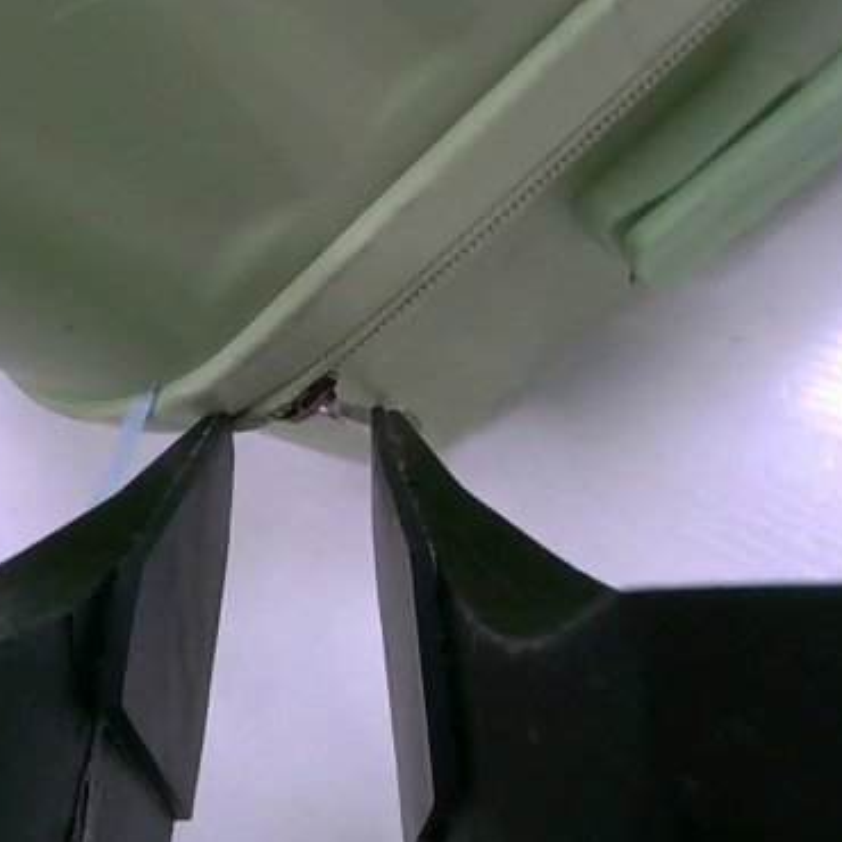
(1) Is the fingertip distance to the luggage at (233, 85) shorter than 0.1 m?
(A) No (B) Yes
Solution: B
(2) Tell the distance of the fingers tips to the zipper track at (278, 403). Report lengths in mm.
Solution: 7 mm.
